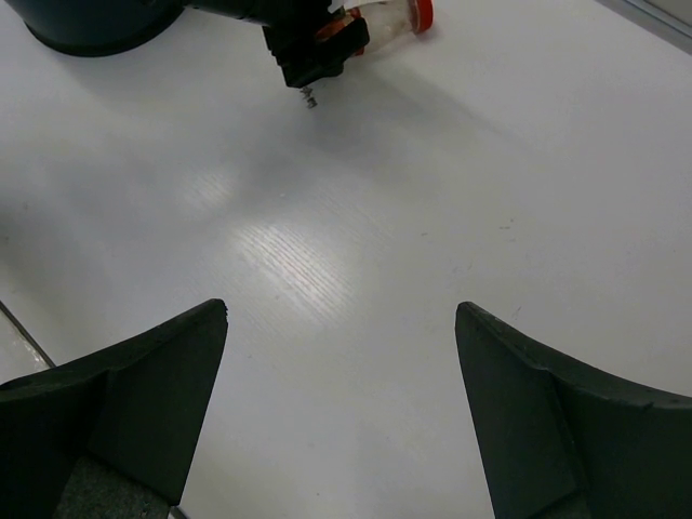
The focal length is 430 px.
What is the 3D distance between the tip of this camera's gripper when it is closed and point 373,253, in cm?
28.2

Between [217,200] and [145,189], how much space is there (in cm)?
8.4

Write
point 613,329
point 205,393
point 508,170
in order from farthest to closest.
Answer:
point 508,170 > point 613,329 > point 205,393

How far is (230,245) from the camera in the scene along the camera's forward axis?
439 mm

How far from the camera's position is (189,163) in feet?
1.53

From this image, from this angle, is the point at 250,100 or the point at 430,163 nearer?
the point at 430,163

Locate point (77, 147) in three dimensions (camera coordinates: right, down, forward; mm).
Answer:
(-319, -125, 481)

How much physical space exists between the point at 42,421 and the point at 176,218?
419 millimetres

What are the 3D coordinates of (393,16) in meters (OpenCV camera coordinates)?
(0.041, -0.265, 0.465)

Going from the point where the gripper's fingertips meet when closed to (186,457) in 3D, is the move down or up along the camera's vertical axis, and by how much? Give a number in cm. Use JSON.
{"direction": "down", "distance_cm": 3.6}

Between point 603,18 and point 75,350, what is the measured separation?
68.2 centimetres

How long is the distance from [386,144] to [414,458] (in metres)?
0.31

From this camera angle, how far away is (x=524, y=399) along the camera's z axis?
8.8cm

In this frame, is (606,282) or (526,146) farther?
(526,146)

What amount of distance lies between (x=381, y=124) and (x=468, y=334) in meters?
0.38

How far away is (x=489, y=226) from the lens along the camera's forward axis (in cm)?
42.9

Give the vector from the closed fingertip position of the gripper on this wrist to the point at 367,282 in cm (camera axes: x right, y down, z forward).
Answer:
(1.7, 0.7, 27.2)

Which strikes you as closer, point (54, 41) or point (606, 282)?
point (606, 282)

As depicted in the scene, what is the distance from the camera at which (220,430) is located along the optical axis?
0.39m

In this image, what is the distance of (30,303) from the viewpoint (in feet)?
1.43

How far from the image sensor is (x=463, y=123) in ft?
1.51

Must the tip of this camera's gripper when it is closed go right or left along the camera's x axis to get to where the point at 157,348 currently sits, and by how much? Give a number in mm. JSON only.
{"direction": "left", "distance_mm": 40}

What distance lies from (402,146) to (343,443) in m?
0.30

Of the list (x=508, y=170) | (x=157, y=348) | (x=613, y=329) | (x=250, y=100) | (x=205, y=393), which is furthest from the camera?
(x=250, y=100)

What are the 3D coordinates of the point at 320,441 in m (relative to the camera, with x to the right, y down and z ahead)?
(-0.032, 0.169, 0.385)

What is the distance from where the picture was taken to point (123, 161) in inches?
18.62

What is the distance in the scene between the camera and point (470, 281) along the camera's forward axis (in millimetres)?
416
